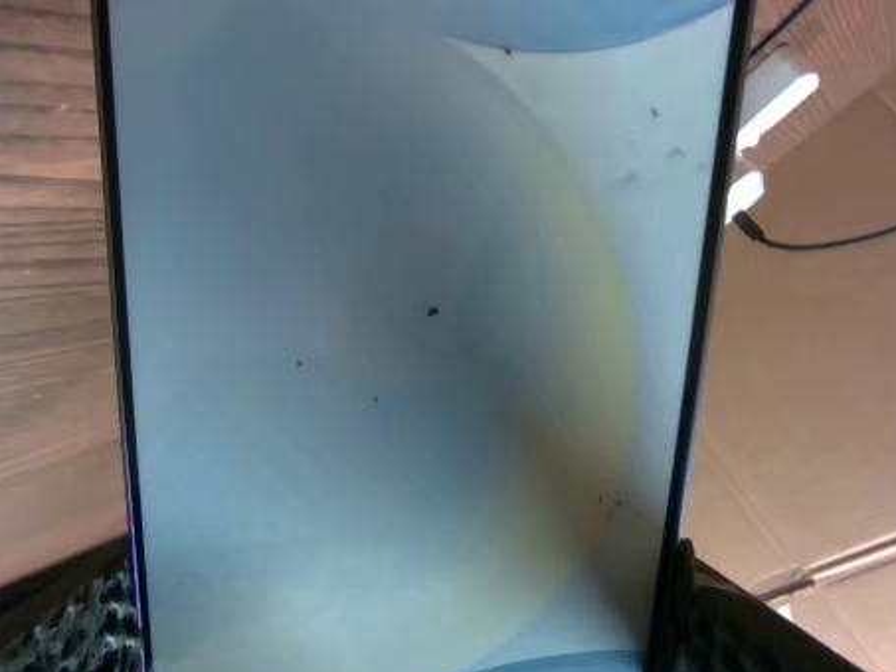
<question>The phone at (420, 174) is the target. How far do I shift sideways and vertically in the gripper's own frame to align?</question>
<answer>You'd move 2 mm to the right and 58 mm up.</answer>
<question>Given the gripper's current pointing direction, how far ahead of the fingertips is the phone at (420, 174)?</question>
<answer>Looks like 6 mm.</answer>
